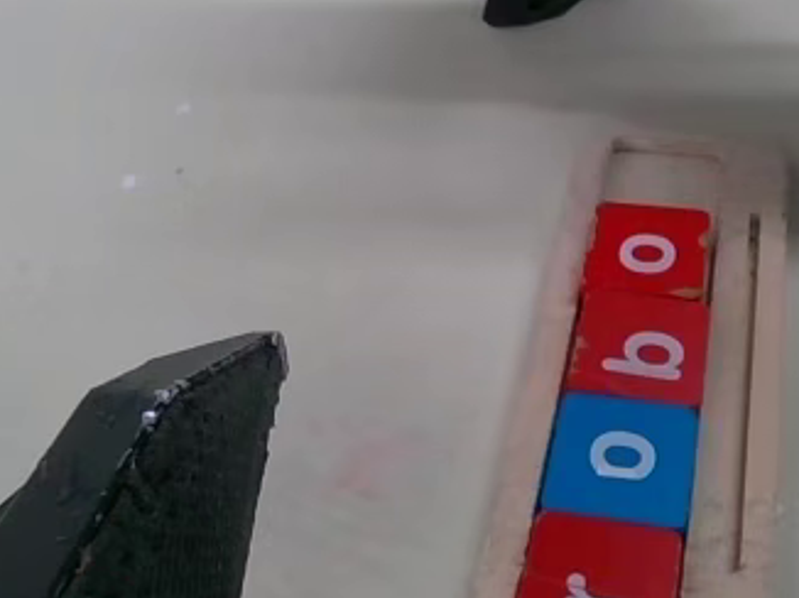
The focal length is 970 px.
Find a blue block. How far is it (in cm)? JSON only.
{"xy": [621, 457], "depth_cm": 21.1}
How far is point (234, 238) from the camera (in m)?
0.262
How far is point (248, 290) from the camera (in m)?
0.251
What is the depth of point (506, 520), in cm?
20.6
